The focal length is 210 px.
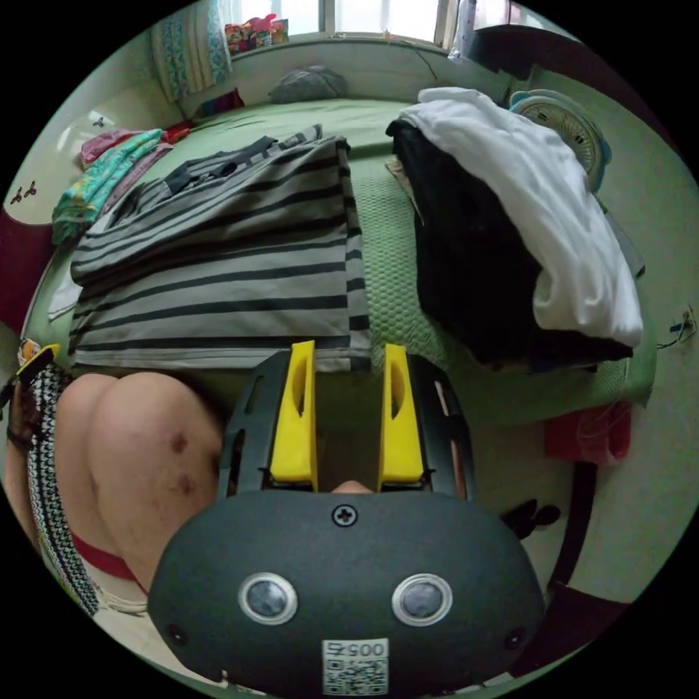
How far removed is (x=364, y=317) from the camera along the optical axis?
0.157 m

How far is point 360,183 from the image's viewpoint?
0.716 feet

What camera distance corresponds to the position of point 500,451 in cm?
50.2

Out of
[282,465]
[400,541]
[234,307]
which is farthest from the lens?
[234,307]

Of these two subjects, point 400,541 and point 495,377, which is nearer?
point 400,541

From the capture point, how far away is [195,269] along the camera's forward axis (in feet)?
0.557

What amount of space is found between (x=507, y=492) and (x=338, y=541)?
29.68 inches

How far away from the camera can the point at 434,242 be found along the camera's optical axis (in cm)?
13.6

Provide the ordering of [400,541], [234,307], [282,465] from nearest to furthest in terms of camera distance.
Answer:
[400,541] < [282,465] < [234,307]

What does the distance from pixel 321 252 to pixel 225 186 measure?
171 mm

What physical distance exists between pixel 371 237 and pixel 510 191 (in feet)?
0.494

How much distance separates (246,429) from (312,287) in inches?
4.53

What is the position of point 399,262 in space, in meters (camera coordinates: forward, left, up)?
(0.174, -0.043, 0.075)

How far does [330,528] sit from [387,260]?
18.3 centimetres

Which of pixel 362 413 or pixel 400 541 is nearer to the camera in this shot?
pixel 400 541

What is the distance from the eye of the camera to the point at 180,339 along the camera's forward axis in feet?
0.501

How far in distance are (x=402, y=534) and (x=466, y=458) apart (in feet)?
0.122

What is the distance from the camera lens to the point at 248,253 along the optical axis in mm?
173

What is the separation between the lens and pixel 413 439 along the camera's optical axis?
6.9cm

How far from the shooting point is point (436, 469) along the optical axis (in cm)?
6.0

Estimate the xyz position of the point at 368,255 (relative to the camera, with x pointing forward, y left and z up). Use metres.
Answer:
(0.177, -0.017, 0.082)

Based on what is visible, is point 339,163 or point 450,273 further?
point 339,163

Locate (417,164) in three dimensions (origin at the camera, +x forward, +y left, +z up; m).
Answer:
(0.135, -0.057, 0.155)
